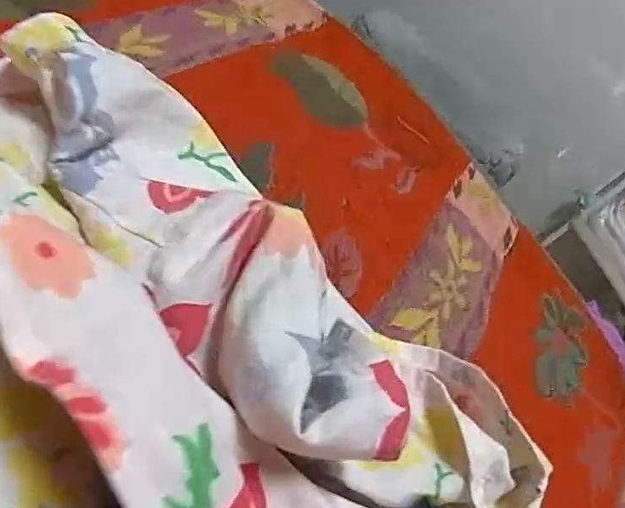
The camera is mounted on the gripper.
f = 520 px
How long would a straight line from the point at (599, 249) to the point at (469, 82) be?
(a) 0.66 m
(b) 0.42 m
b
From this vantage point, how far off is the point at (206, 113)?
(a) 0.43 m
(b) 0.27 m
b
The point at (506, 294) or the point at (332, 30), farther from camera?
(a) the point at (506, 294)
(b) the point at (332, 30)
b
What is the distance between the camera and the point at (599, 249)?
(a) 1.81 m
(b) 0.92 m
(c) 0.47 m
(d) 3.56 m
b
